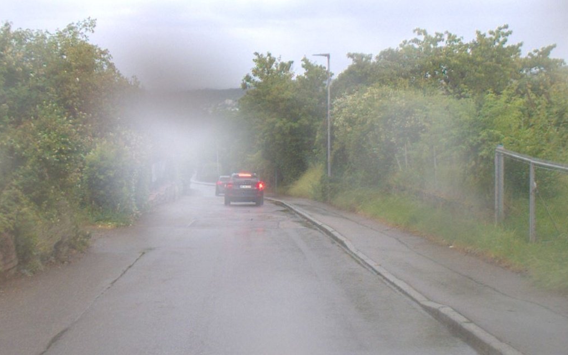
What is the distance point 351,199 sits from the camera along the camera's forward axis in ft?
98.0

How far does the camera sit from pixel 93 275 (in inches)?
515

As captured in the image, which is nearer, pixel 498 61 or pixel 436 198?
pixel 436 198

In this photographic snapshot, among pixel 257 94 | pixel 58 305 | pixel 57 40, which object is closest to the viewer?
pixel 58 305

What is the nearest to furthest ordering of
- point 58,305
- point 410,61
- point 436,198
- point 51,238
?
1. point 58,305
2. point 51,238
3. point 436,198
4. point 410,61

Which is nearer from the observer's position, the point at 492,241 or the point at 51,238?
the point at 51,238

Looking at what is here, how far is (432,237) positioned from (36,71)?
8.18 m

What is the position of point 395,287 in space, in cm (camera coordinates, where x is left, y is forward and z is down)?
(-151, 1214, 141)

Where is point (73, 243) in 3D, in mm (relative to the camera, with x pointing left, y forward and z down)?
(3552, 15127, 1057)

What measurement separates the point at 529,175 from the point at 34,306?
1048 centimetres

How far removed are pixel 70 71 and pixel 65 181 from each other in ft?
6.17

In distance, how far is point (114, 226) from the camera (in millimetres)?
23031

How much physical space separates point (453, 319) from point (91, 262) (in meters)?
7.95

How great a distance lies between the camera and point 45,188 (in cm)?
1325

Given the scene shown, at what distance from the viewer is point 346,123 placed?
106ft

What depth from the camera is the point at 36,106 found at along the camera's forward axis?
14.7 m

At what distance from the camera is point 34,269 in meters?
12.3

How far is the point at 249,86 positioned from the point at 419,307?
5651 cm

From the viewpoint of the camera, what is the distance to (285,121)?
5523 centimetres

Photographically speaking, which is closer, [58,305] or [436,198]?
[58,305]

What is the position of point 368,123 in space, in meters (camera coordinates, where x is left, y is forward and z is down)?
(-2.84, 30.05, -1.73)

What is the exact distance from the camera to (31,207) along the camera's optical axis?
41.8 ft

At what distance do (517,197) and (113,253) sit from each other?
768cm
